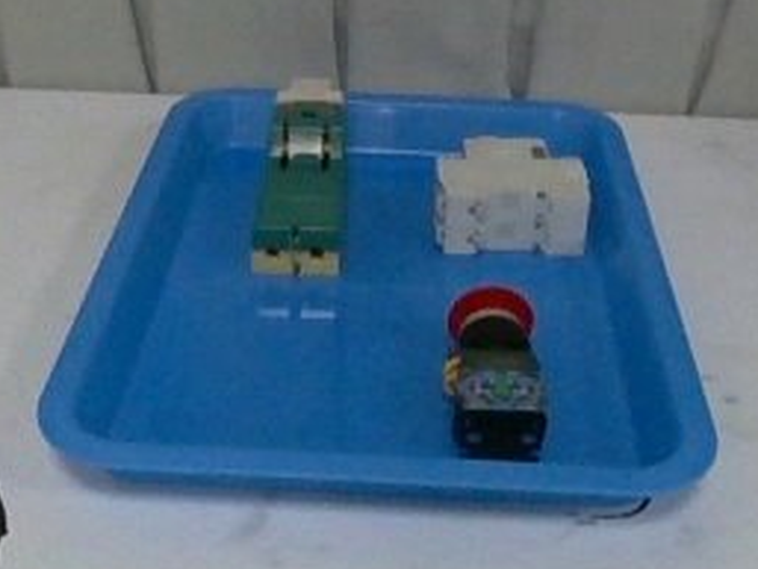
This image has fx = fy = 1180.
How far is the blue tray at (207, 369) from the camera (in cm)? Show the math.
Physical size ~ 26.1 cm
Opposite edges: (92, 284), (675, 309)
Size in pixels = sqrt((675 - 92)**2 + (309 - 284)**2) = 584 px
Distance from the camera = focal length * physical size / size in pixels = 1180 * 26.1 / 584 = 52.7 cm
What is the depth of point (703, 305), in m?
0.582
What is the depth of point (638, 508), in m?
0.464
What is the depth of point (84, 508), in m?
0.458
